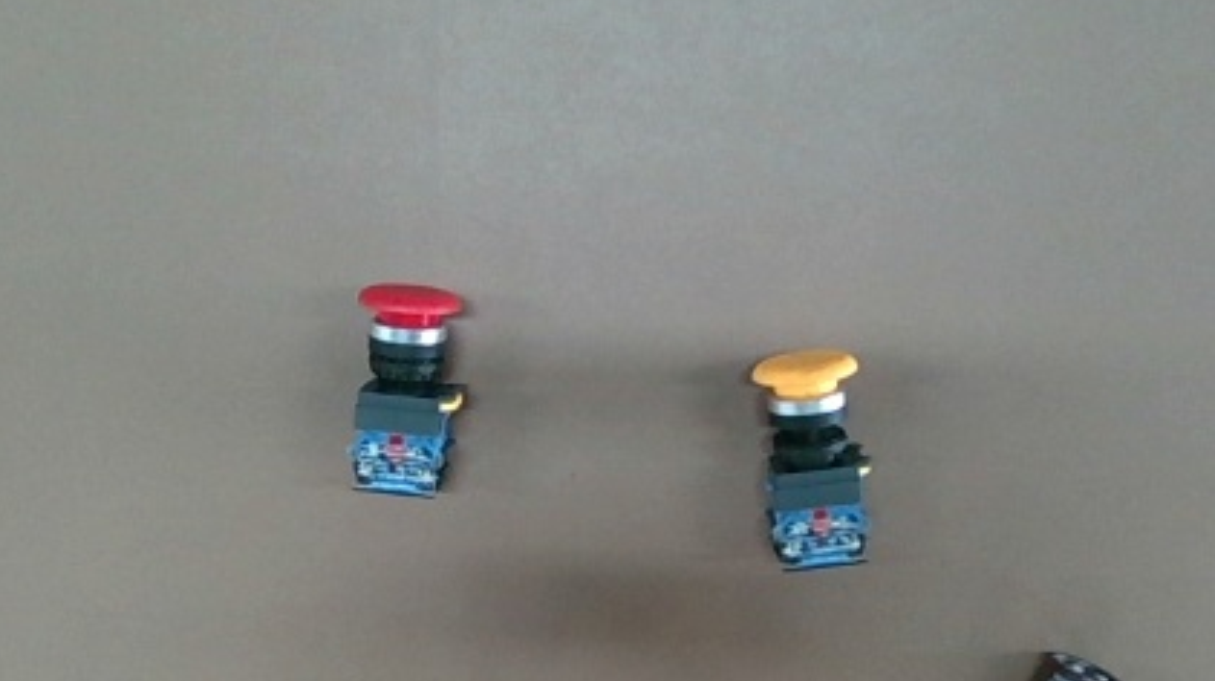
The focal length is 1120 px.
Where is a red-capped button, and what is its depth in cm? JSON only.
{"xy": [402, 307], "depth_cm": 41.0}
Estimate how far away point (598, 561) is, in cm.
46.2
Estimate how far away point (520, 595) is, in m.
0.468
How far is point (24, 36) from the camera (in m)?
0.423
